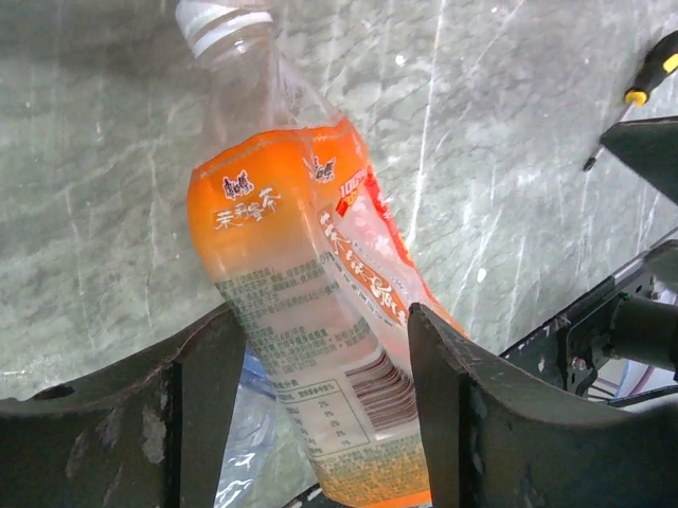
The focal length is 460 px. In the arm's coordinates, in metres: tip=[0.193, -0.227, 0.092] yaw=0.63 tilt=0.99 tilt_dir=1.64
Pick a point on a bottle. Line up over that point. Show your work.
Bottle: at (298, 242)
Going straight down, the gripper lands at: (326, 310)
Error right in the picture ≈ -0.017 m
Error up in the picture ≈ 0.023 m
Picture right, in the arm's axes = (cos(yaw), sin(yaw)) = (cos(0.63), sin(0.63)) = (0.808, 0.589)
Picture up, in the arm's axes = (-sin(yaw), cos(yaw)) = (-0.589, 0.808)
Move = error right × picture right + error up × picture up = -0.017 × (0.808, 0.589) + 0.023 × (-0.589, 0.808) = (-0.027, 0.009) m
New position = tip + move = (0.193, -0.227) + (-0.027, 0.009) = (0.166, -0.218) m
Length of the move = √((-0.027)² + 0.009²) = 0.028 m
Lined up already (within 0.02 m)? 0.028 ≥ 0.02, so no
